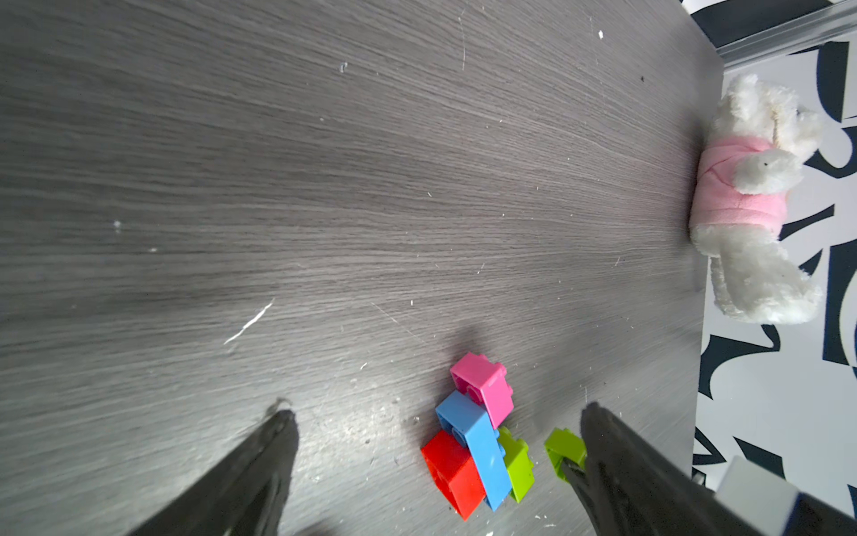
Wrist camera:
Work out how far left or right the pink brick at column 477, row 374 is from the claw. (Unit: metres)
That's 0.028 m right.

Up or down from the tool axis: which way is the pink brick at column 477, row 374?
It's down in the gripper's frame.

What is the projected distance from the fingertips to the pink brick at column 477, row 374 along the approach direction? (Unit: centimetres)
The pink brick at column 477, row 374: 7.5 cm.

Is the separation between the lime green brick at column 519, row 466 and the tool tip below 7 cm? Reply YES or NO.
NO

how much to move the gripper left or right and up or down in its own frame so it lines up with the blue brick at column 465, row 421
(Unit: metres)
It's 0.019 m right and 0.073 m down.

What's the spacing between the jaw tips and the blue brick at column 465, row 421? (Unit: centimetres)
Around 9.5 cm to the blue brick at column 465, row 421.

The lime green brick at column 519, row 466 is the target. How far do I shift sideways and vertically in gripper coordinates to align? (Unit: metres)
It's 0.056 m right and 0.114 m down.

